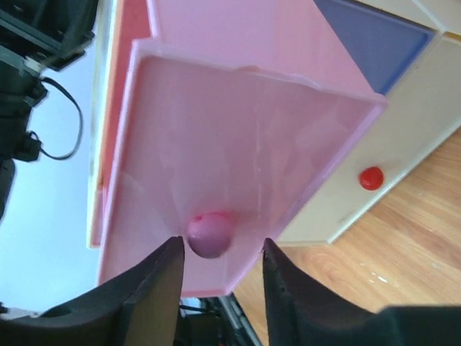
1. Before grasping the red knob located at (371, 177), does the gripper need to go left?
no
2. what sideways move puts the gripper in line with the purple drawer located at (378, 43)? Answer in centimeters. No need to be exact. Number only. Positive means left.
-8
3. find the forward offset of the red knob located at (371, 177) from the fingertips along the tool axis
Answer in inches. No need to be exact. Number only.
4
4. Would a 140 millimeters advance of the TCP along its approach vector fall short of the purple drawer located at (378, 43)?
no
